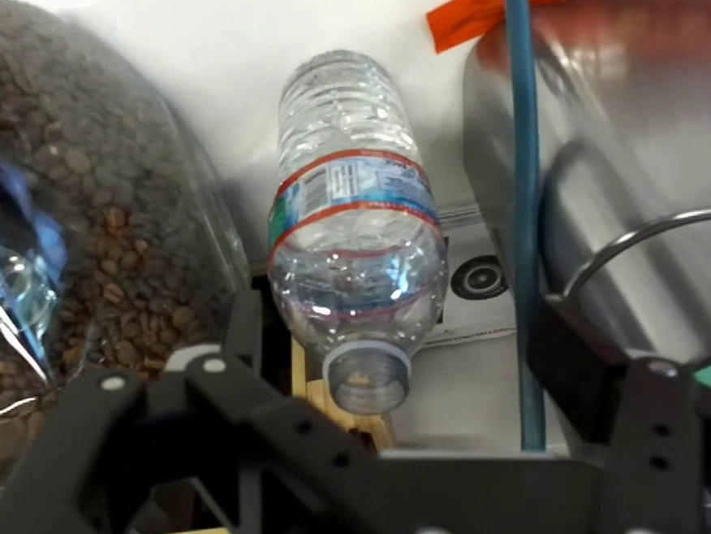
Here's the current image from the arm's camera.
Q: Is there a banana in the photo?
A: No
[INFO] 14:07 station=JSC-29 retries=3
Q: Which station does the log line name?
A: JSC-29
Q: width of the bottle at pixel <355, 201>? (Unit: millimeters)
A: 68
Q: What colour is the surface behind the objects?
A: White
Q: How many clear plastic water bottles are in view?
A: One
